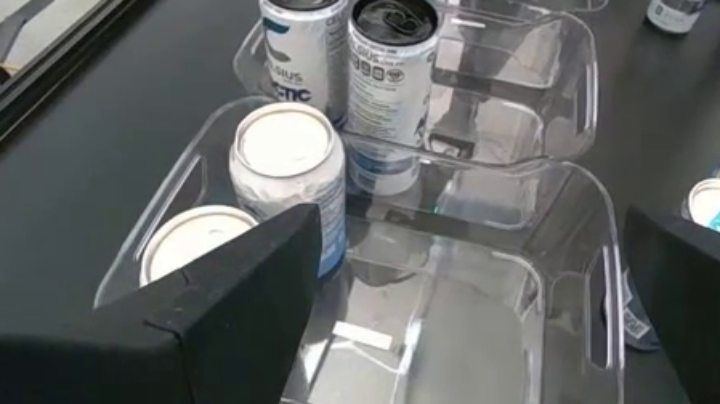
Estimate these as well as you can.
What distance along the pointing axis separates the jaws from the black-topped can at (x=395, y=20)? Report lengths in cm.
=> 22.6cm
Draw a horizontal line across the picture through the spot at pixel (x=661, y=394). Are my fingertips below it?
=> no
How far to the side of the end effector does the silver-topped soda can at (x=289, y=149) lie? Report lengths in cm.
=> left: 9.1cm
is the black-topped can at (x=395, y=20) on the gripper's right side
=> no
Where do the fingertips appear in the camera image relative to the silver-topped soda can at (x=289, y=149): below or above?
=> below
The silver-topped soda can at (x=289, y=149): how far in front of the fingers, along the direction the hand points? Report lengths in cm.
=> 17.2cm
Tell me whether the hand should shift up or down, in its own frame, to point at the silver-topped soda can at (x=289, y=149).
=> down
